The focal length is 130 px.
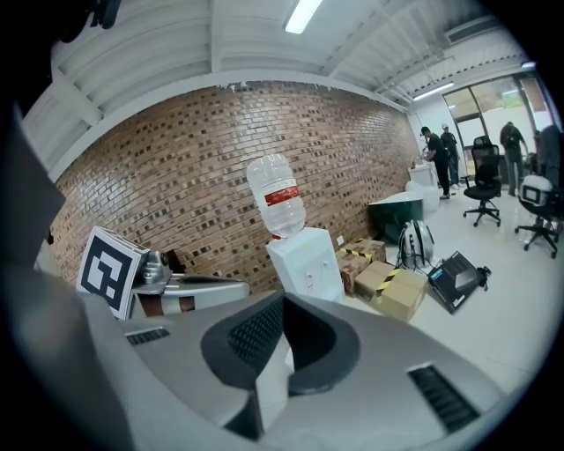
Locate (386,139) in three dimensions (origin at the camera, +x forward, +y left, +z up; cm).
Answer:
(180.1, -188.1, 154.5)

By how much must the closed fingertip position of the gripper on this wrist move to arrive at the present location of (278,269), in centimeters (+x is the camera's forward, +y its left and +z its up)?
(63.8, 1.7, -20.7)

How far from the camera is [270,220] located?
670 mm

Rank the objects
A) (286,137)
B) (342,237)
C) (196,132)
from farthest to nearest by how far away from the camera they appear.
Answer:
1. (342,237)
2. (286,137)
3. (196,132)

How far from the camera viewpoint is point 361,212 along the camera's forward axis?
5.164ft

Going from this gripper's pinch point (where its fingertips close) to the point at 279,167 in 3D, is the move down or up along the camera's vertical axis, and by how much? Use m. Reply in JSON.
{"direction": "up", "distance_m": 0.327}

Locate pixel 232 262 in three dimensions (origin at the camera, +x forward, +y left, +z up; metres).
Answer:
(1.066, 0.432, -0.322)

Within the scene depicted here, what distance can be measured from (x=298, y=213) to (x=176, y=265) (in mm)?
985

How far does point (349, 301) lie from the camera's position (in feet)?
3.400

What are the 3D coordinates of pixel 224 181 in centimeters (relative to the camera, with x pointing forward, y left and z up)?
(100.8, 48.2, 35.7)

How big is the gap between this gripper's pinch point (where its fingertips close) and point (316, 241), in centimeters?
57.1

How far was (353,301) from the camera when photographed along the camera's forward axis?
39.98 inches

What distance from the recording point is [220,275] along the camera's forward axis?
1036 millimetres

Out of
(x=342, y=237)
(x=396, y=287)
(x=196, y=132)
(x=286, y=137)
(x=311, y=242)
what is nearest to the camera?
(x=311, y=242)

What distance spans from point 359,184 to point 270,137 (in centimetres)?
123.7

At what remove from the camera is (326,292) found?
2.362 ft

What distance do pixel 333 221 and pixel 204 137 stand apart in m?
1.501

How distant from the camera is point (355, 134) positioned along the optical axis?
1.503 meters

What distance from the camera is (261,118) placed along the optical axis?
1069 millimetres

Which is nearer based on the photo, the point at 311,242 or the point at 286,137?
the point at 311,242

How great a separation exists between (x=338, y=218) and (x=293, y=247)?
40.40 inches

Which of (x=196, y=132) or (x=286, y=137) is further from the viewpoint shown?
(x=286, y=137)

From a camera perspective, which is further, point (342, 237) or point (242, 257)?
point (342, 237)

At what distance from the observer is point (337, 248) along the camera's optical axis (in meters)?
1.457

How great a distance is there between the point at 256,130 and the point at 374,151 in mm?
1766

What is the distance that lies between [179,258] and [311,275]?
103.5 cm

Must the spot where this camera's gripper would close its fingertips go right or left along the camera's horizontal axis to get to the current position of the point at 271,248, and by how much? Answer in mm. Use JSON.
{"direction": "left", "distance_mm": 53}
